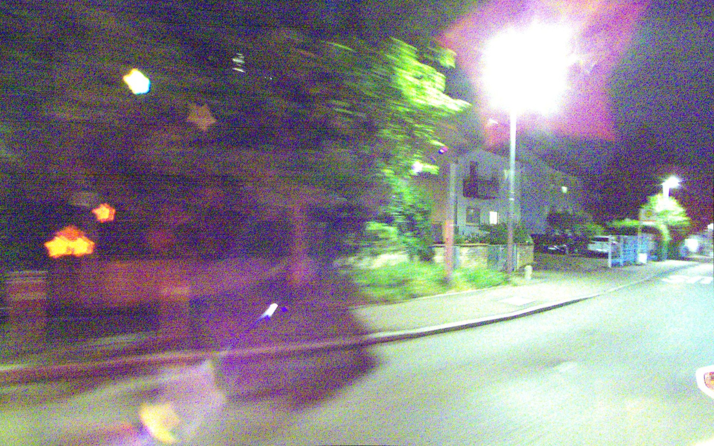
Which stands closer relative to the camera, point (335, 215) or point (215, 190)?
point (215, 190)

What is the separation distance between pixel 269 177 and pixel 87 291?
18.1ft

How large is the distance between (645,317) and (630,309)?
935mm

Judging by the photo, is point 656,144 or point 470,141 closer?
point 470,141

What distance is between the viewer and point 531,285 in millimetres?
10722

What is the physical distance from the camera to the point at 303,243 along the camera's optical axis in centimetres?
817

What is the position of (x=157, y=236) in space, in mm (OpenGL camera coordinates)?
(-4832, -248, -8734)

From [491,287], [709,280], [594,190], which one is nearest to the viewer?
[491,287]

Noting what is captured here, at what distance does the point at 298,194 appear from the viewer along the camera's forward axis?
5.86 metres

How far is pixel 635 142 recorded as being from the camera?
38429 mm

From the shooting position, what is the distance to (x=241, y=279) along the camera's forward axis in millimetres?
8640

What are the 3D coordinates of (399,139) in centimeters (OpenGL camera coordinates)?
(79, 164, -727)

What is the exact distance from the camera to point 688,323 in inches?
256

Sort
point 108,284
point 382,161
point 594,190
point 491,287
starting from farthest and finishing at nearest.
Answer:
point 594,190 → point 382,161 → point 491,287 → point 108,284

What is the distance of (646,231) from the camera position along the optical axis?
26384mm

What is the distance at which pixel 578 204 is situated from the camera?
40470 millimetres

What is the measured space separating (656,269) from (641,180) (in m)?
24.1

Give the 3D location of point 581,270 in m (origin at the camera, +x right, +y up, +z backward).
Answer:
(9.98, -1.93, -16.46)

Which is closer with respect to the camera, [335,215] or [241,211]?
[241,211]

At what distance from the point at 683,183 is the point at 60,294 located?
5002 centimetres

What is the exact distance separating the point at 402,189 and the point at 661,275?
12256 millimetres

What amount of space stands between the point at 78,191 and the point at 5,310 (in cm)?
460

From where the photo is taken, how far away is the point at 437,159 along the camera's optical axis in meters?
7.27
